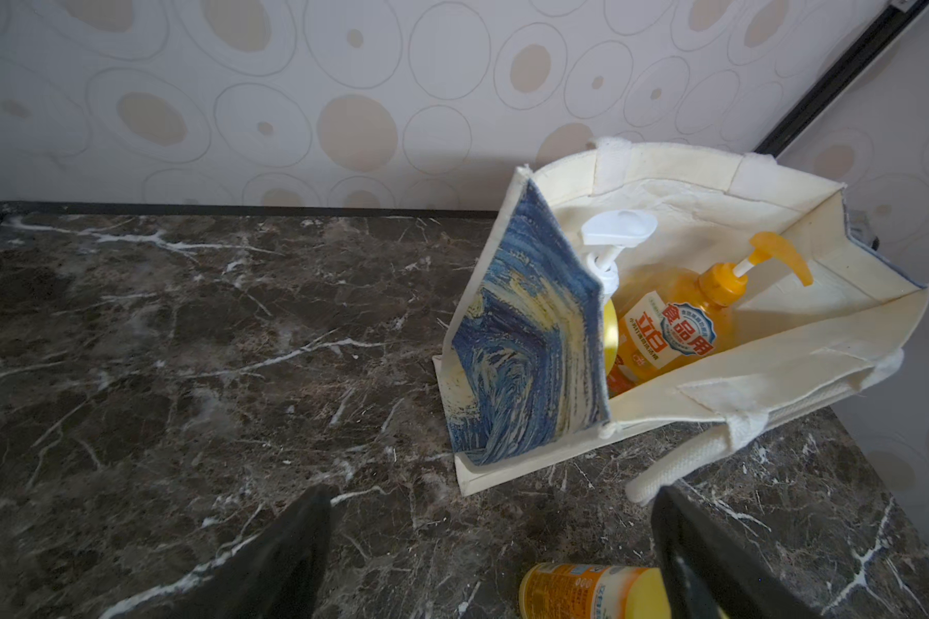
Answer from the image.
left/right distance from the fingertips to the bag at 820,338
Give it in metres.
0.266 right
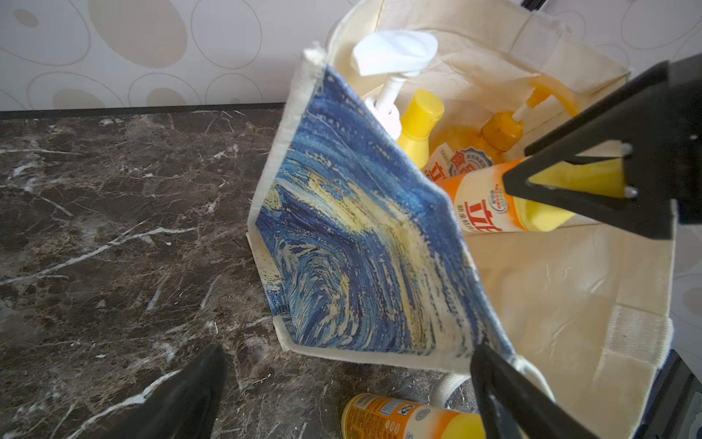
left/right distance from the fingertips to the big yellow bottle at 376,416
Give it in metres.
0.024 right
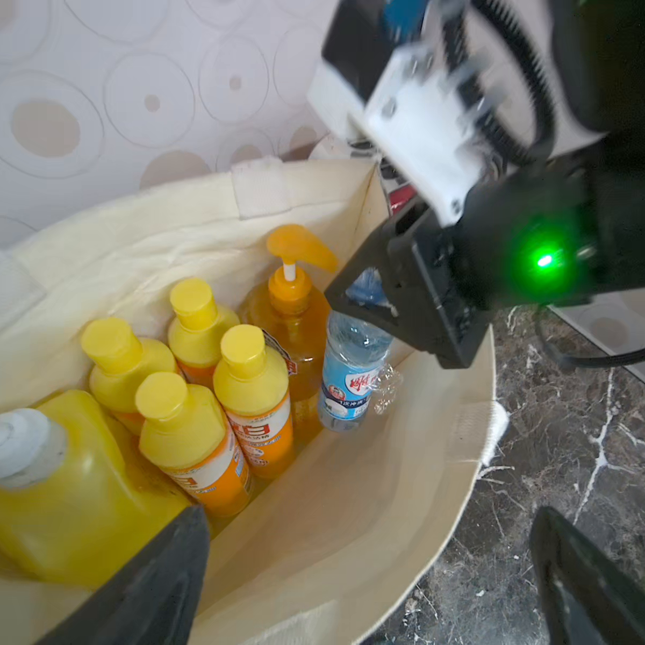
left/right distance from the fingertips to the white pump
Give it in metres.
0.173 left
